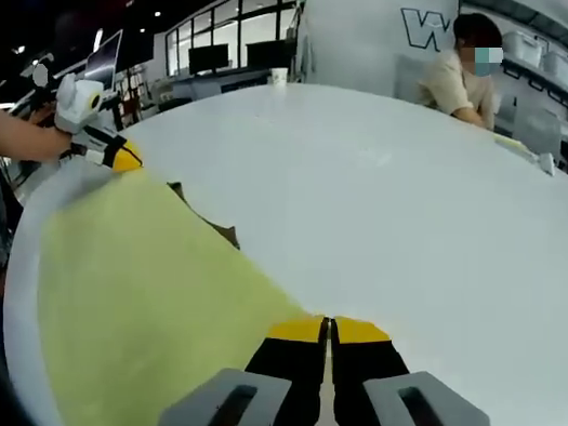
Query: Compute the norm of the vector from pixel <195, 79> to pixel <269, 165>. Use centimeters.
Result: The segment joining pixel <195, 79> and pixel <269, 165> has a length of 262.1 cm.
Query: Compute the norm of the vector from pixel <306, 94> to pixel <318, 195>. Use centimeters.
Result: The segment joining pixel <306, 94> and pixel <318, 195> has a length of 62.3 cm.
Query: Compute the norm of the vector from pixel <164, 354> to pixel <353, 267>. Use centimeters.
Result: The segment joining pixel <164, 354> and pixel <353, 267> has a length of 14.6 cm.
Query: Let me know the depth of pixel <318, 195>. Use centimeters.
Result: From the viewpoint of this photo, pixel <318, 195> is 23.5 cm away.
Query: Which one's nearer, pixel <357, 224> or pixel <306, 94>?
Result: For pixel <357, 224> versus pixel <306, 94>, closer to the camera is pixel <357, 224>.
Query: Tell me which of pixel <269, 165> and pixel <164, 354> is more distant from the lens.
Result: Between pixel <269, 165> and pixel <164, 354>, the more distant from the lens is pixel <269, 165>.
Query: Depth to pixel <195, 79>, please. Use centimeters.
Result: The picture puts pixel <195, 79> at a depth of 218.6 cm.
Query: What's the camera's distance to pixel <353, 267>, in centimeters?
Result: From the lens, pixel <353, 267> is about 16.0 cm away.
